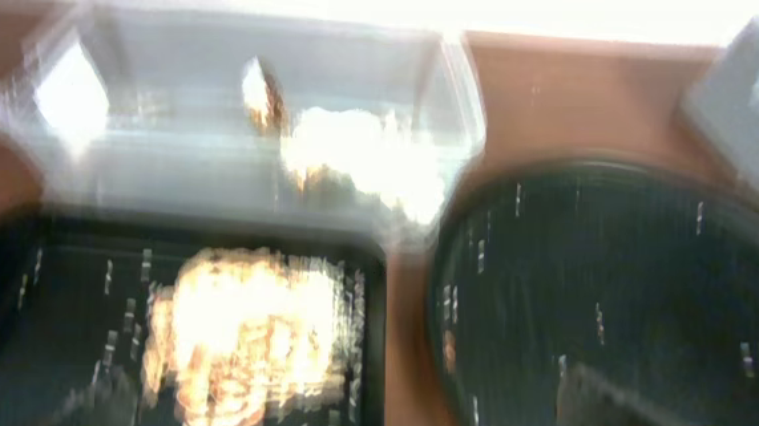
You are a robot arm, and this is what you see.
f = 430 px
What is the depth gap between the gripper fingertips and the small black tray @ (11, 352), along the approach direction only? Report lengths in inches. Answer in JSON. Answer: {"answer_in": 5}
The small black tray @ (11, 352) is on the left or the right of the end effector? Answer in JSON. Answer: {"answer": "left"}
